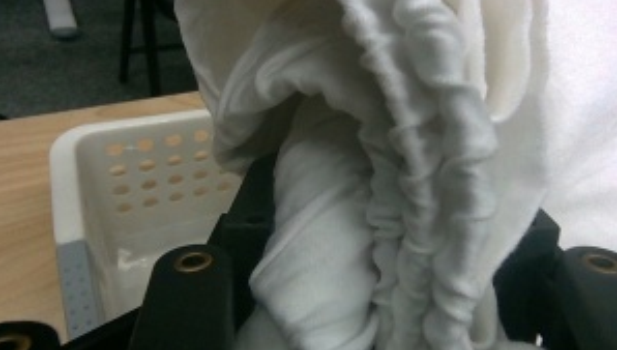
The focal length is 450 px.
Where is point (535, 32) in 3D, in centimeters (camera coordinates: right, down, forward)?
(3.3, -2.1, 6.4)

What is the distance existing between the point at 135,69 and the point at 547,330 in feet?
4.579

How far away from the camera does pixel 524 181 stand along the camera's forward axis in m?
0.064

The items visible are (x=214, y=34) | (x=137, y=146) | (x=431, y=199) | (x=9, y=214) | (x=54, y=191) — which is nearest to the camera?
(x=431, y=199)

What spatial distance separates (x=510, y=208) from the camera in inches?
2.49

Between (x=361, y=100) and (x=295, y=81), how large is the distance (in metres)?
0.013

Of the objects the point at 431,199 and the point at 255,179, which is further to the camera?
the point at 255,179

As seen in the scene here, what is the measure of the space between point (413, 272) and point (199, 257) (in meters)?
0.035

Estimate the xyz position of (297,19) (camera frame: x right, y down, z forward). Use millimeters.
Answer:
(-2, -26, 76)

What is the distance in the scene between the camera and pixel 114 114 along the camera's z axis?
34.2cm

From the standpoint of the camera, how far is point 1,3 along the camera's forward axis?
141.0 cm

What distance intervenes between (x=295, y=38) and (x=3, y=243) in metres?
0.260

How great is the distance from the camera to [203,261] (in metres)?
0.074

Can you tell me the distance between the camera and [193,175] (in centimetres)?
27.1

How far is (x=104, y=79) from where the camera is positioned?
4.169ft

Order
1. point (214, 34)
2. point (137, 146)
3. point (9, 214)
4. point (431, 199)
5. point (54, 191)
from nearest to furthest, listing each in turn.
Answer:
point (431, 199) → point (214, 34) → point (54, 191) → point (137, 146) → point (9, 214)

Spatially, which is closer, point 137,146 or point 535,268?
point 535,268

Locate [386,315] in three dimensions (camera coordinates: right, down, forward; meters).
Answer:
(0.012, 0.022, 0.070)

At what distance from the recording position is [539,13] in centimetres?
6.4

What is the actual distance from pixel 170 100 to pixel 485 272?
0.342 meters

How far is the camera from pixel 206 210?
296mm

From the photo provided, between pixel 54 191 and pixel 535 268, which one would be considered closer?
pixel 535 268

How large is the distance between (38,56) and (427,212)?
1485 mm
